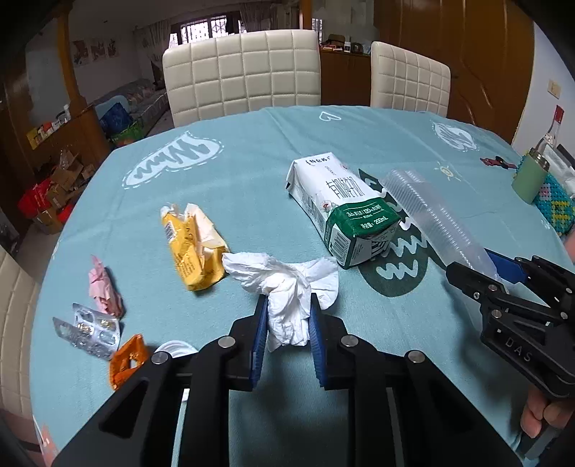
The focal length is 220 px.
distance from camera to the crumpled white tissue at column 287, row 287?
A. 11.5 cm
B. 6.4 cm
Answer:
A
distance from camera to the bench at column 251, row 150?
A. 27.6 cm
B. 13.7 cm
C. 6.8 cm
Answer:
A
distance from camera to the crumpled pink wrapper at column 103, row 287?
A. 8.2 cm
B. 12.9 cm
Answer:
B
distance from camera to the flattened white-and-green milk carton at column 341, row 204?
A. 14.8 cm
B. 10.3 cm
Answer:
A
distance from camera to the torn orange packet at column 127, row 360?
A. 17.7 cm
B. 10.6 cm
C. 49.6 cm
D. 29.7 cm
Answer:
B
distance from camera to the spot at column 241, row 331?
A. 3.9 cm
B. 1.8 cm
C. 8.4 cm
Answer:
C
